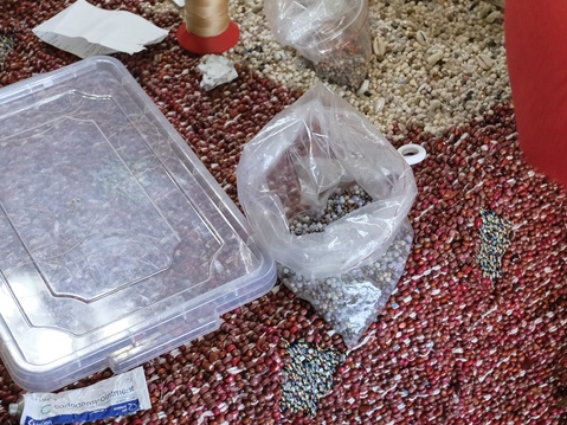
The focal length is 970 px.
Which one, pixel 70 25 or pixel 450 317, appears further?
pixel 70 25

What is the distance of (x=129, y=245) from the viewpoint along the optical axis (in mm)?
918

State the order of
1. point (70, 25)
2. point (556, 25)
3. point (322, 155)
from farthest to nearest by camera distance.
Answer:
point (70, 25)
point (322, 155)
point (556, 25)

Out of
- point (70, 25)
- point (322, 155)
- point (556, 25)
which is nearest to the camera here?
point (556, 25)

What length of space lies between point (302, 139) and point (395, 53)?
0.21m

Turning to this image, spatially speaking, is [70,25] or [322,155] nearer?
[322,155]

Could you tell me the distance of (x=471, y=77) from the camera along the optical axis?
1.07m

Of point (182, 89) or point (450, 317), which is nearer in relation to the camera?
point (450, 317)

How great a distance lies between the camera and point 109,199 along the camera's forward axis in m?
0.96

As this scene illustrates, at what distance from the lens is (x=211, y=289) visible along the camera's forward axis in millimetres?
883

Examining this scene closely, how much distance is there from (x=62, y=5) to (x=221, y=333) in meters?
0.51

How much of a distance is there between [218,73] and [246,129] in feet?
0.27

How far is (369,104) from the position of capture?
106cm

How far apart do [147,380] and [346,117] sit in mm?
315

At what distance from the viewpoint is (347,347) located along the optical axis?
0.89 metres

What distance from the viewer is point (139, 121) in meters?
1.03

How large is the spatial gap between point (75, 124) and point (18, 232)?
0.16 meters

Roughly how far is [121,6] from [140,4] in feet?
0.08

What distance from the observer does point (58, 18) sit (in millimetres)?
1136

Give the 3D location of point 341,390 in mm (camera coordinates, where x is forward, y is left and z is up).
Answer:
(870, -50, -155)

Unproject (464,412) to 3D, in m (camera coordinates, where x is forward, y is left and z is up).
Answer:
(0.87, -0.16, -0.17)

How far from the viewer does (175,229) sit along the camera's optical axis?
36.8 inches

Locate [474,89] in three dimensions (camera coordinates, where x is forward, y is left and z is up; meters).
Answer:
(1.06, -0.21, 0.13)
